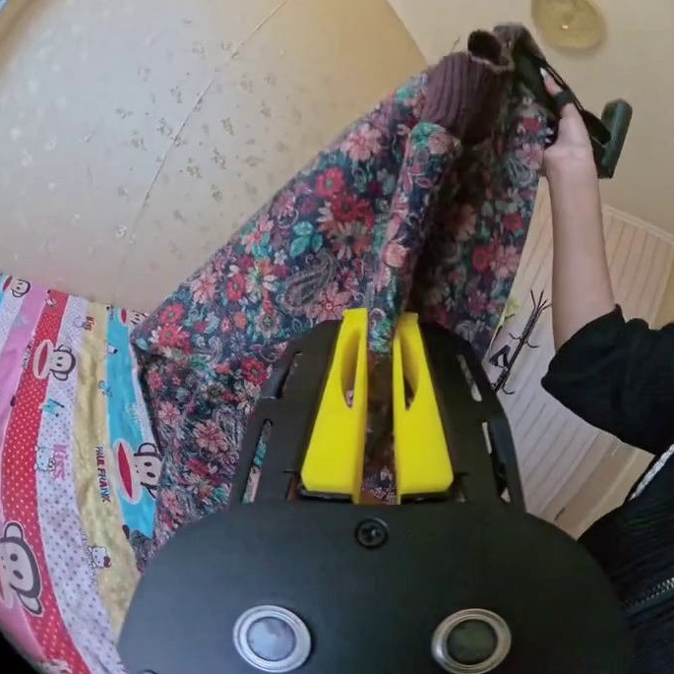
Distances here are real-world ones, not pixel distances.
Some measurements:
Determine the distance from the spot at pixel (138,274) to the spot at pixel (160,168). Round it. ~20 inches.
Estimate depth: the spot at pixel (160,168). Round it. ~41 inches.
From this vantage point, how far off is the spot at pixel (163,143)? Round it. ~39 inches.
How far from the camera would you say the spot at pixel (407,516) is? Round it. ~2 inches.
